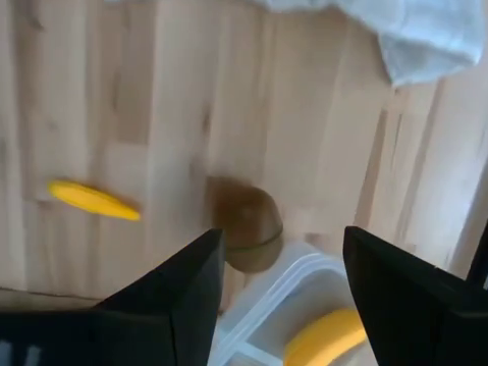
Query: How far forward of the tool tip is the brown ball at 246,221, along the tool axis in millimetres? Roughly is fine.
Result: 112 millimetres
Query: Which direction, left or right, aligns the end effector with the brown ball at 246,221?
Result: left
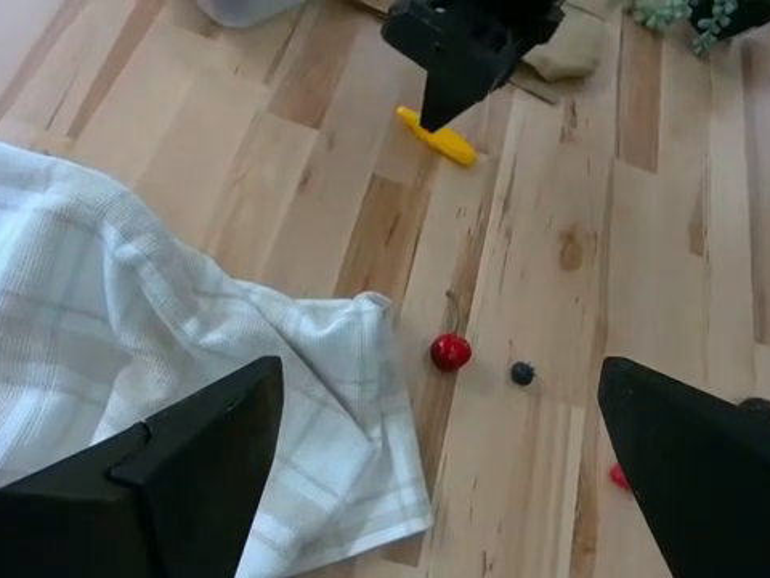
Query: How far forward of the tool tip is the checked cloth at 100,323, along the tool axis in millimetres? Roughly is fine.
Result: 127 millimetres
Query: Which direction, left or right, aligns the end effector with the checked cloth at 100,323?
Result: left
